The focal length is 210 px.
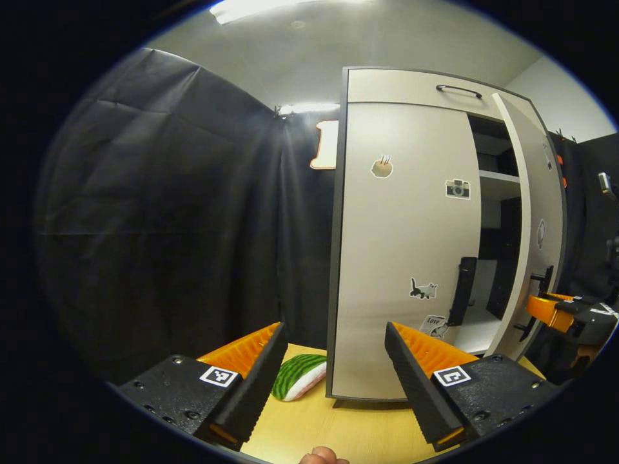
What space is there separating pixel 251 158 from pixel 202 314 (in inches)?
28.94

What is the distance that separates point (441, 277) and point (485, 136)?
0.440 m

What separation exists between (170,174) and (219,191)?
0.216 m

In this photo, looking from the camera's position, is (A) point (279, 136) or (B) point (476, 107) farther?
(A) point (279, 136)

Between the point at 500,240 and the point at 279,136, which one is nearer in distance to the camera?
the point at 500,240

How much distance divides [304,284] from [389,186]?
30.64 inches

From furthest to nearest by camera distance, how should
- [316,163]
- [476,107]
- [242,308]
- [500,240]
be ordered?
[316,163]
[242,308]
[500,240]
[476,107]

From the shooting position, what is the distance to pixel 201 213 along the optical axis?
0.632 meters

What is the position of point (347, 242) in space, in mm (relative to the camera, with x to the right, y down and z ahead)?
(65, 21, 345)

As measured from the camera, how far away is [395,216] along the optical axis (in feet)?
1.051

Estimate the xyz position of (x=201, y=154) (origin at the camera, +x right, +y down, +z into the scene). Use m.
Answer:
(-0.385, -0.302, 0.603)

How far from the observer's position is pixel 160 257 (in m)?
0.494

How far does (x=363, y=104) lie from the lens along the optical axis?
32.8 centimetres

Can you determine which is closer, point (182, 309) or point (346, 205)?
point (346, 205)

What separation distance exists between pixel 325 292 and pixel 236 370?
0.921 meters

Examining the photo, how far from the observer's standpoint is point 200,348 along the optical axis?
557 mm

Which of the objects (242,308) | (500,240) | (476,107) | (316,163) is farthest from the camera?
(316,163)

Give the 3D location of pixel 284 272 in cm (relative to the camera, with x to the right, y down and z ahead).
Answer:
(-12.7, 22.7, 100.9)

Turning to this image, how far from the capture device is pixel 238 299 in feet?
2.529

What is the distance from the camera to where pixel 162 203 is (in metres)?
0.497

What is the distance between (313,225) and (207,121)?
697mm

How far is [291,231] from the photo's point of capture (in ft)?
3.268

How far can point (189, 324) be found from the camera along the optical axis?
0.545 m
